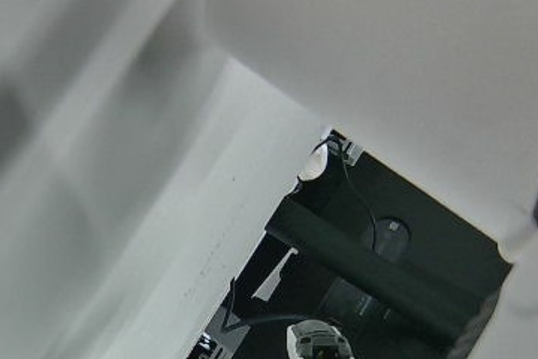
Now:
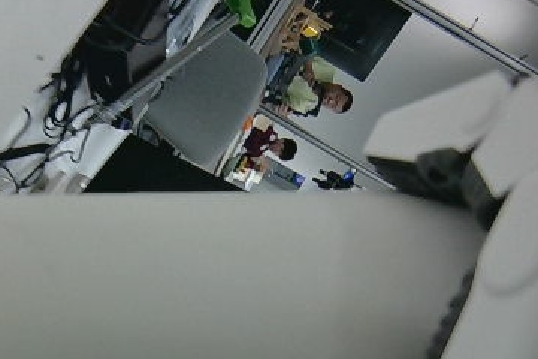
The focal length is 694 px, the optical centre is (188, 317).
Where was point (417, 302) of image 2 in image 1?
out of view
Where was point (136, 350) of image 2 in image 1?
out of view
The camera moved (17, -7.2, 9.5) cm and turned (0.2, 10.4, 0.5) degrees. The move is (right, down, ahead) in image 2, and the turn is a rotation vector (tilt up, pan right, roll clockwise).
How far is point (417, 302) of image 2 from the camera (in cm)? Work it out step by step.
In image 1: out of view, so can't triangulate
Depth ≈ 10.9 cm
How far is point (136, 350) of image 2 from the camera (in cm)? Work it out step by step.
In image 1: out of view, so can't triangulate
Depth ≈ 10.7 cm
